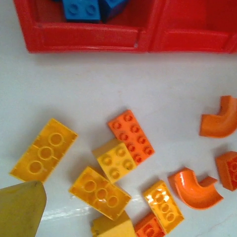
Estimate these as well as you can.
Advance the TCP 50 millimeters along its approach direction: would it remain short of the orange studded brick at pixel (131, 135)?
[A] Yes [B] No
A
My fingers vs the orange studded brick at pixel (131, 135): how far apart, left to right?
10 millimeters to the left
